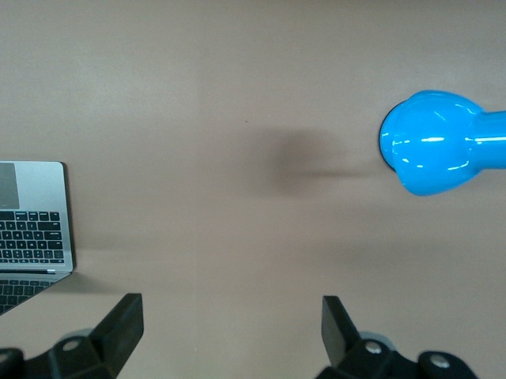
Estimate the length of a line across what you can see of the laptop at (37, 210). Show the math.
Physical size ≈ 23.6 cm
Opposite edges: (37, 162), (37, 293)
Size in pixels = 293 - 162 = 131 px
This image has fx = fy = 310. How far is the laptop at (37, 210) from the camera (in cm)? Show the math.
Depth = focal length × physical size / size in pixels = 310 × 23.6 / 131 = 55.8 cm
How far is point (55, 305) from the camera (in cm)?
59.7
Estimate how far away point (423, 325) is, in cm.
61.9
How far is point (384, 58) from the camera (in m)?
0.528
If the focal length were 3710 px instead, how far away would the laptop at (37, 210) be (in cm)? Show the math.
Depth = focal length × physical size / size in pixels = 3710 × 23.6 / 131 = 668.4 cm
